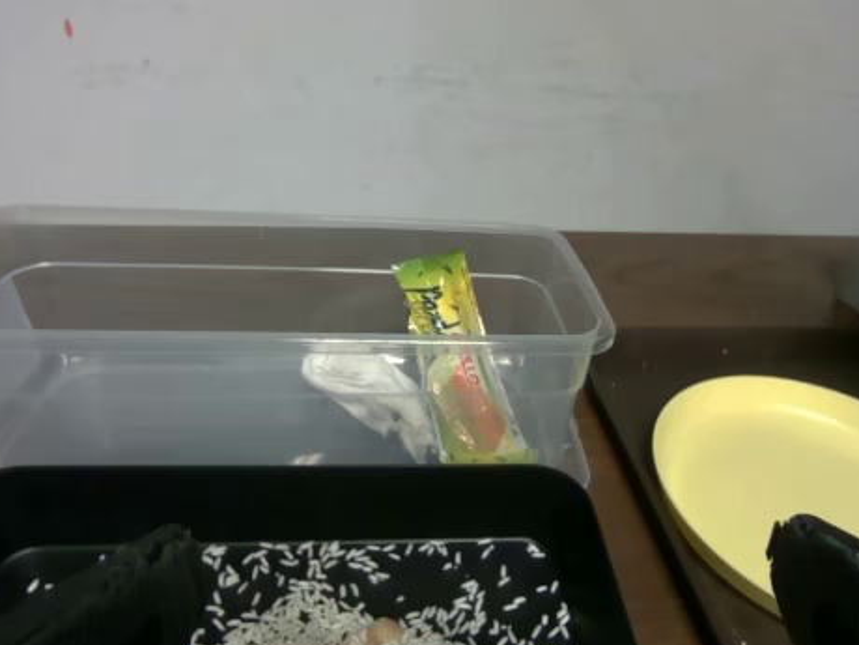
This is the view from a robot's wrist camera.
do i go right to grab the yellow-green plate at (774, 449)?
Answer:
Yes
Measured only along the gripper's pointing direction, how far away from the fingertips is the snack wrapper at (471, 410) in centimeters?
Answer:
16.8 cm
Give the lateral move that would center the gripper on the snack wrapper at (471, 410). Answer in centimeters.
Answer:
Left: 0.5 cm
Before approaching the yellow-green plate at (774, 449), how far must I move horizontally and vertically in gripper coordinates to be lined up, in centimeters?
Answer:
Right: 17.6 cm and down: 14.9 cm
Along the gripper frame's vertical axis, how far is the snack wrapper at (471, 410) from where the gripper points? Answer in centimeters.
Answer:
Down: 8.2 cm
